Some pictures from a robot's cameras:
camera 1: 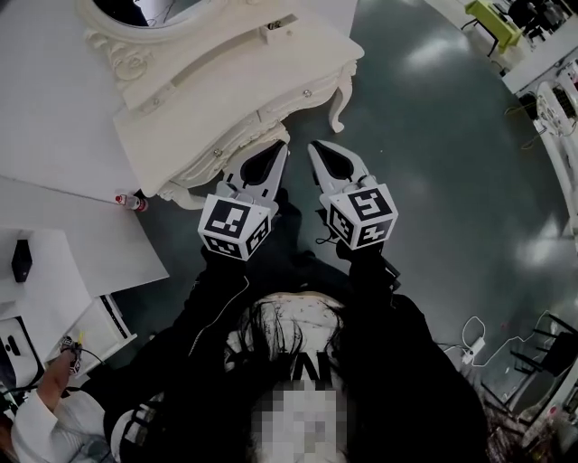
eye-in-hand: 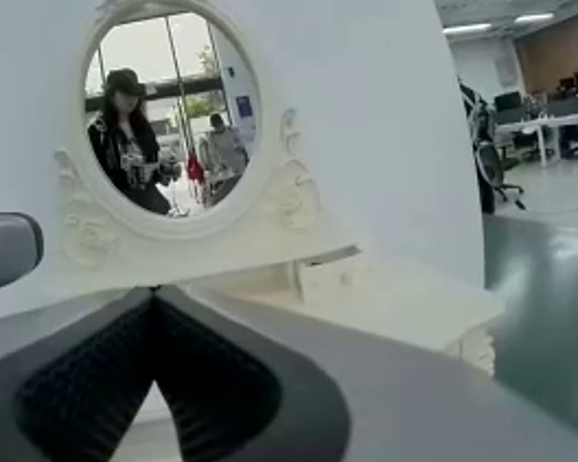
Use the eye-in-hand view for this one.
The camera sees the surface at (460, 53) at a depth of 3363 millimetres.
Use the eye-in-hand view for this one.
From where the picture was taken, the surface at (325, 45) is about 833 millimetres away.
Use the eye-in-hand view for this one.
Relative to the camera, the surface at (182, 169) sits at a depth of 794 millimetres.
